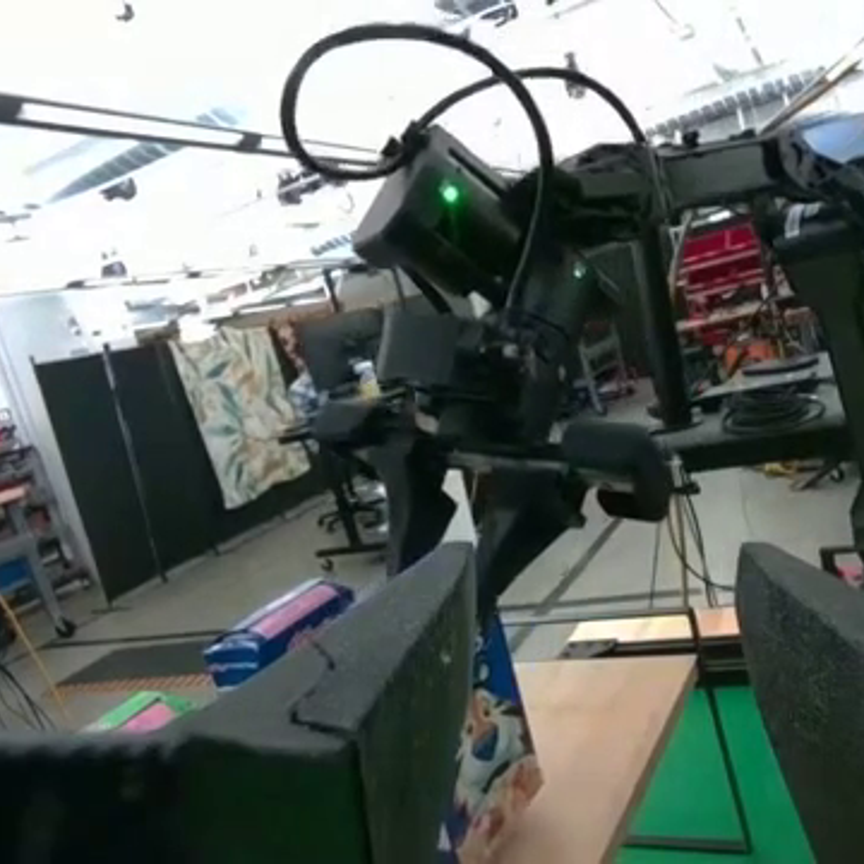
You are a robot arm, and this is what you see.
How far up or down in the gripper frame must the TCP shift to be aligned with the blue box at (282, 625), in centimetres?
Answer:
16.5 cm down
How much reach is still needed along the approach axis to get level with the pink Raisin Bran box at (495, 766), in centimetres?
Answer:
about 20.5 cm
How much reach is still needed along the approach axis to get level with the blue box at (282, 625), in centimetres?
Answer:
about 23.6 cm
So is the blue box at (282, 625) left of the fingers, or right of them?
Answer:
left
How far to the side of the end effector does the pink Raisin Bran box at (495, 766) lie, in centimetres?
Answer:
3.1 cm left
